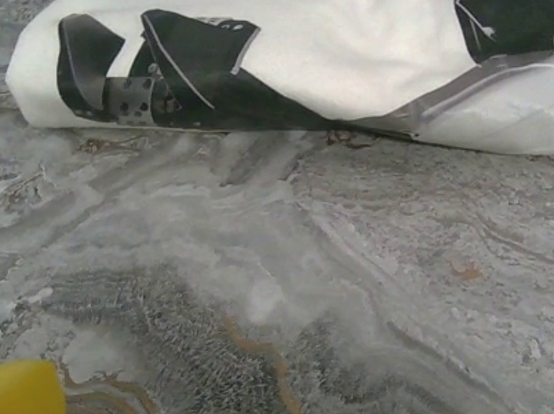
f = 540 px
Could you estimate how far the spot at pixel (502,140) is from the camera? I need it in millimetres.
The distance from the camera to the spot at pixel (502,140) is 187 mm.

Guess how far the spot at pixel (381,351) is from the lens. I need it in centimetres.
The spot at pixel (381,351) appears at a camera distance of 15.9 cm.

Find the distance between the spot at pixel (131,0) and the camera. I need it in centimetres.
The range from the camera to the spot at pixel (131,0) is 22.4 cm.

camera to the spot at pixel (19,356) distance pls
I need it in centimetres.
The depth of the spot at pixel (19,356) is 16.9 cm.

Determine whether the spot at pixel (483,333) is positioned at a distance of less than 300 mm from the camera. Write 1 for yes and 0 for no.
1

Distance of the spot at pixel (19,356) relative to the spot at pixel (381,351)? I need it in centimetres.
The Euclidean distance from the spot at pixel (381,351) to the spot at pixel (19,356) measures 10.8 cm.

